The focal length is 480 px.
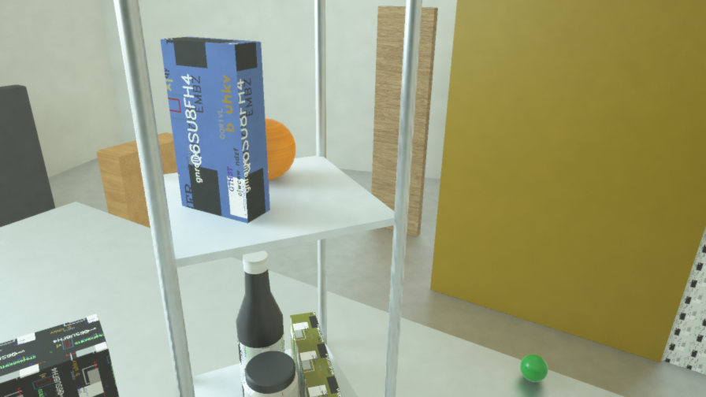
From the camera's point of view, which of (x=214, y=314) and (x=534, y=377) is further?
(x=214, y=314)

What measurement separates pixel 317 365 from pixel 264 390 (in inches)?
3.54

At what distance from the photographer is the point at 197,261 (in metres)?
0.41

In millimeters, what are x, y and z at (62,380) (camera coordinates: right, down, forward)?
(-234, 147, 390)

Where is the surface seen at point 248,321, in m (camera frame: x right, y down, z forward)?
(-0.129, 0.153, 0.599)

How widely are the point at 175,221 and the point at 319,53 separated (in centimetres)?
28.5

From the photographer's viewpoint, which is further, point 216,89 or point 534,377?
point 534,377

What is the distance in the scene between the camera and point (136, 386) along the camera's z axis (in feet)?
2.33

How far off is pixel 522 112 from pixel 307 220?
4.475 ft

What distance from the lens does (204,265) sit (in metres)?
1.03

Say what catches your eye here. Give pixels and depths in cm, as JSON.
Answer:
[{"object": "ball", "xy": [533, 368], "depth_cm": 71.2}, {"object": "box", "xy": [218, 124], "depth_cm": 44.4}, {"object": "jar", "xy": [271, 376], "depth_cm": 55.9}, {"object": "bottle", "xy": [258, 313], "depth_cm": 59.7}]

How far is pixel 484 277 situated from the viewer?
1932 millimetres

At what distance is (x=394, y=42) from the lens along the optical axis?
2.25 meters

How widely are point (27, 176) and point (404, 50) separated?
2.65m

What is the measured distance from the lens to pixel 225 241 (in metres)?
0.44

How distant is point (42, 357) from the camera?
1.283 ft

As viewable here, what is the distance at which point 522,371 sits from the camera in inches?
28.59

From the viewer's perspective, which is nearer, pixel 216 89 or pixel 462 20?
pixel 216 89
